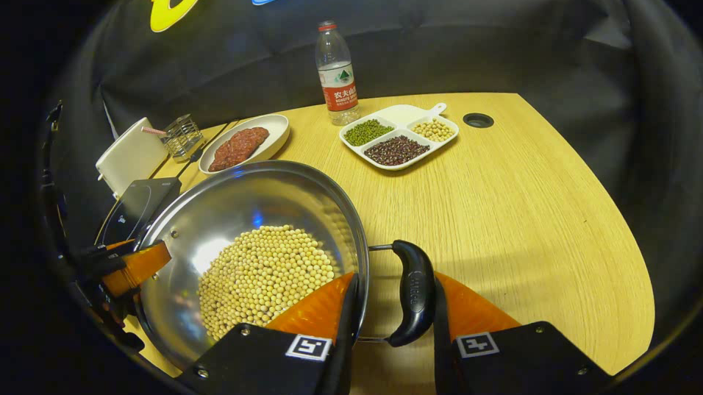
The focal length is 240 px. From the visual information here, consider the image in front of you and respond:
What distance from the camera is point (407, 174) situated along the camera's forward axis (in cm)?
28.7

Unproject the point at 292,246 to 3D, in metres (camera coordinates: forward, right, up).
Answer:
(0.229, -0.061, -0.056)

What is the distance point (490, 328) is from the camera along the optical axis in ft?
0.233

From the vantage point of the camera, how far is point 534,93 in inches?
14.36

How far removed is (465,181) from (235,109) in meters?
0.629

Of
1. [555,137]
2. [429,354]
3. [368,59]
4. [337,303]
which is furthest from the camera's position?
[368,59]

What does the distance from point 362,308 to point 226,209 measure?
21.6 cm

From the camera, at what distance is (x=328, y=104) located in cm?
40.1

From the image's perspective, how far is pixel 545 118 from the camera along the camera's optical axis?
0.391 metres

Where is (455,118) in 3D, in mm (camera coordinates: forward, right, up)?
(359, 178, 157)

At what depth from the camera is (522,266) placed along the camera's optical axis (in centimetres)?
16.1

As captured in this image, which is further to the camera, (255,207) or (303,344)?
(255,207)

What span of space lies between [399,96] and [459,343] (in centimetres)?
52.3

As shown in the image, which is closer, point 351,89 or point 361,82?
point 351,89

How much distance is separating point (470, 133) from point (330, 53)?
0.277 meters

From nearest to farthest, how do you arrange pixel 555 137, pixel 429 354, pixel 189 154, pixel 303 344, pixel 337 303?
1. pixel 303 344
2. pixel 337 303
3. pixel 429 354
4. pixel 555 137
5. pixel 189 154

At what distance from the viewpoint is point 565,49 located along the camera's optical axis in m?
0.240

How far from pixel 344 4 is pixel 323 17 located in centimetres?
5.4

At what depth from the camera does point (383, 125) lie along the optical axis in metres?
0.375

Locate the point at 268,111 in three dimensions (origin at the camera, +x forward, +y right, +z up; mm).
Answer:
(569, -233, 254)

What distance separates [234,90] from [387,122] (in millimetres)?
460

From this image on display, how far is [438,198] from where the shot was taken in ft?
0.810

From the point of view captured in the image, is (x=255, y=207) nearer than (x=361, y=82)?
Yes
